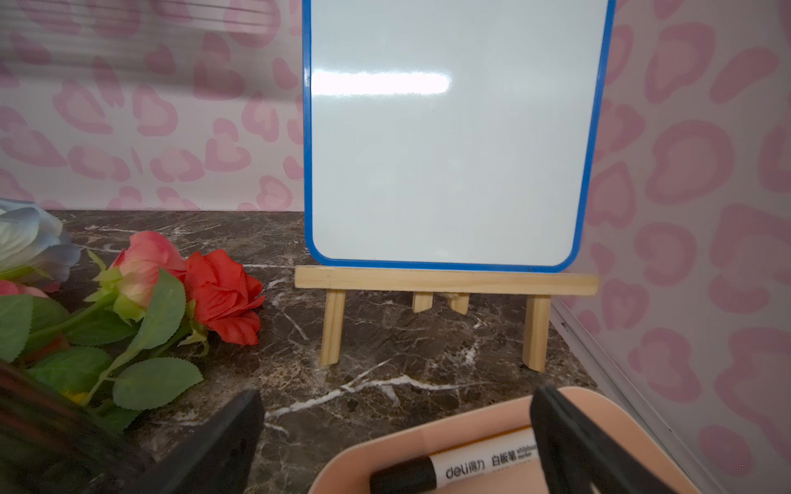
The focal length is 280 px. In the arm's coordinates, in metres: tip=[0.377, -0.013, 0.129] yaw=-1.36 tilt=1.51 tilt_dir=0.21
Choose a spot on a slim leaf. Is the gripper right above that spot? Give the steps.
Slim leaf: pixel (152, 381)
Where the gripper would land: below the image
Offset right in the image ~ -0.169 m
Offset up in the image ~ 0.069 m
Image right, in the arm's axes = (cos(yaw), sin(yaw)) = (cos(-1.36), sin(-1.36)) = (0.209, -0.978)
Image up, in the arm's axes = (-sin(yaw), cos(yaw)) = (0.978, 0.209)
Move = offset right * image right + offset up * image up = -0.169 * (0.209, -0.978) + 0.069 * (0.978, 0.209) = (0.032, 0.180) m
Target = tip + move = (0.377, -0.013) + (0.032, 0.180) = (0.409, 0.167) m
Length of the move = sqrt(0.032**2 + 0.180**2) = 0.183 m
Lined up (within 0.02 m)? 0.183 >= 0.02, so no
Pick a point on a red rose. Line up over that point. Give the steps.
Red rose: pixel (223, 290)
Where the gripper would land: below the image
Offset right in the image ~ -0.141 m
Offset up in the image ~ 0.127 m
Image right, in the arm's axes = (cos(yaw), sin(yaw)) = (cos(-1.36), sin(-1.36)) = (0.209, -0.978)
Image up, in the arm's axes = (-sin(yaw), cos(yaw)) = (0.978, 0.209)
Move = offset right * image right + offset up * image up = -0.141 * (0.209, -0.978) + 0.127 * (0.978, 0.209) = (0.095, 0.164) m
Target = tip + move = (0.377, -0.013) + (0.095, 0.164) = (0.472, 0.151) m
Length of the move = sqrt(0.095**2 + 0.164**2) = 0.190 m
Lined up before moving (within 0.02 m)? 0.190 >= 0.02, so no
